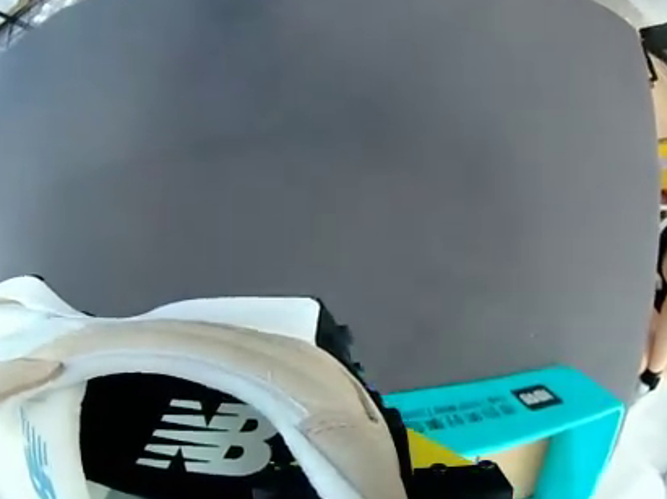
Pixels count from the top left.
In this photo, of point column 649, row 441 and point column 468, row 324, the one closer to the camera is point column 468, row 324.
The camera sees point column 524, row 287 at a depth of 0.405 m.
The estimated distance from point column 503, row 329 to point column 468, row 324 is 0.057 m.
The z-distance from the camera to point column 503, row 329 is 0.410 m.
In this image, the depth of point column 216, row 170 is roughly 0.372 m.
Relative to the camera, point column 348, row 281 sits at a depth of 0.393 m.
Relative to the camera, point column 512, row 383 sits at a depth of 0.391 m.
